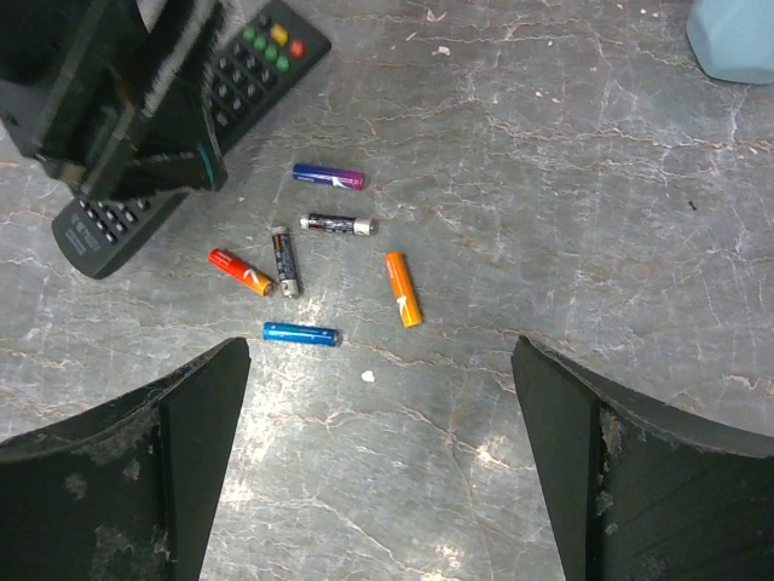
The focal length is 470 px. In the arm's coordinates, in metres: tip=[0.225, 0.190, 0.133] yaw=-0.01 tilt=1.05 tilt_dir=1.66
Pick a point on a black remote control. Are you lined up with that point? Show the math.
Black remote control: at (270, 55)
Going straight down, the gripper lands at: (414, 356)
Gap right in the picture: about -0.071 m
Gap up in the picture: about 0.160 m
Picture right, in the arm's axes = (cos(yaw), sin(yaw)) = (cos(-0.01), sin(-0.01)) = (1.000, -0.010)
Picture up, in the arm's axes = (-sin(yaw), cos(yaw)) = (0.010, 1.000)
Move = gap right * picture right + gap up * picture up = -0.071 * (1.000, -0.010) + 0.160 * (0.010, 1.000) = (-0.069, 0.161) m
Target = tip + move = (0.225, 0.190) + (-0.069, 0.161) = (0.156, 0.351) m
Length of the move = sqrt((-0.069)^2 + 0.161^2) = 0.175 m
Lined up (within 0.02 m)? 0.175 >= 0.02, so no
